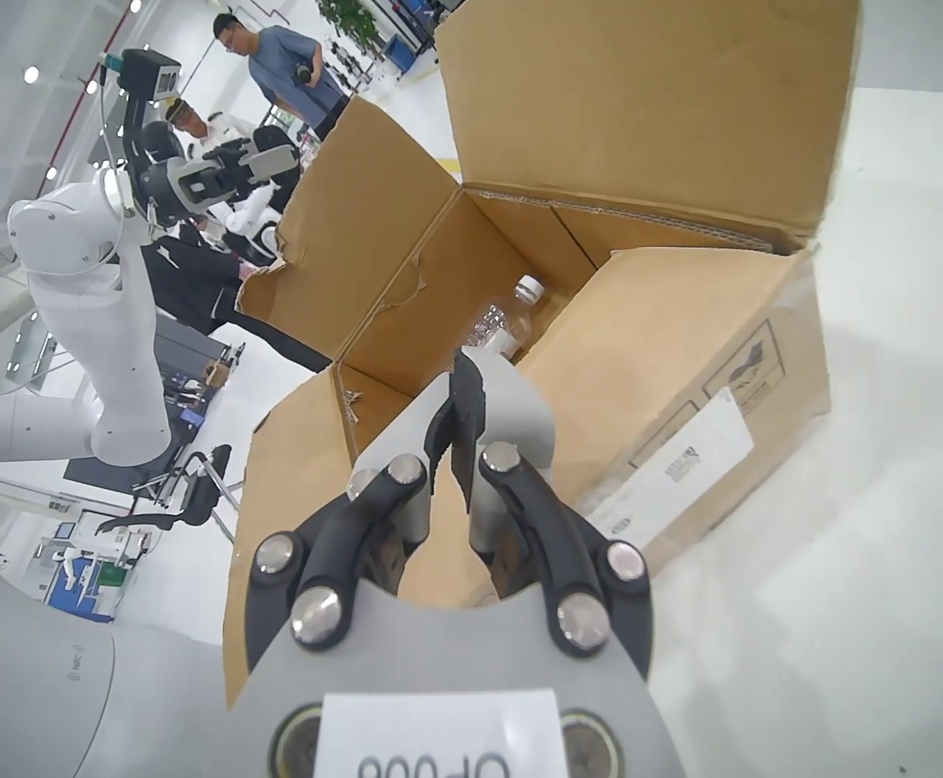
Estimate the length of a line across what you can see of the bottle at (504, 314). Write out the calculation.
True size ≈ 5.9 cm
Endpoints: (488, 305), (531, 330)
Size in pixels = √((531 - 488)² + (330 - 305)²) = 50 px
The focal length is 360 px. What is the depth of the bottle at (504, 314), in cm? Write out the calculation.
Distance from the camera = focal length · true size / size in pixels = 360 · 5.9 / 50 = 42.5 cm
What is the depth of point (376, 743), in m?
0.042
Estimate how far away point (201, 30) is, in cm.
493.6
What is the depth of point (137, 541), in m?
3.718
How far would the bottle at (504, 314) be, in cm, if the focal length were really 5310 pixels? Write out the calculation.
Distance from the camera = focal length · true size / size in pixels = 5310 · 5.9 / 50 = 626.6 cm
